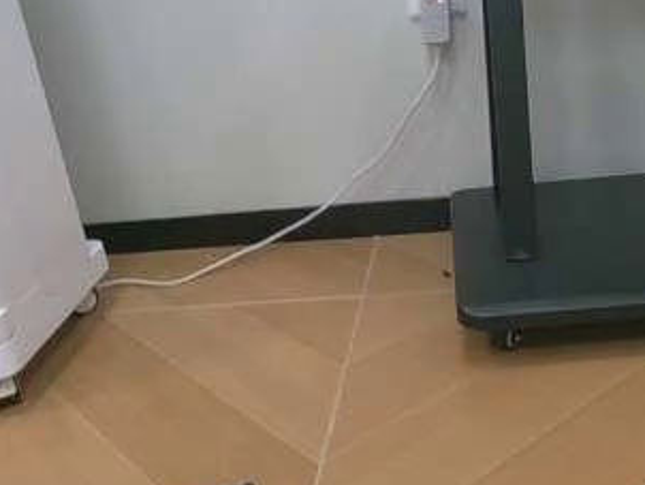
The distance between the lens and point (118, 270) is 144.3 cm.
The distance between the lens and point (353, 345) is 109.2 cm.
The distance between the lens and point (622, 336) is 100.1 cm.
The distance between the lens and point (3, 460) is 95.9 cm.
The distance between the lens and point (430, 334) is 108.5 cm.
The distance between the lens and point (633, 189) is 121.8 cm.
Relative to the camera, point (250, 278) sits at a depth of 133.5 cm.
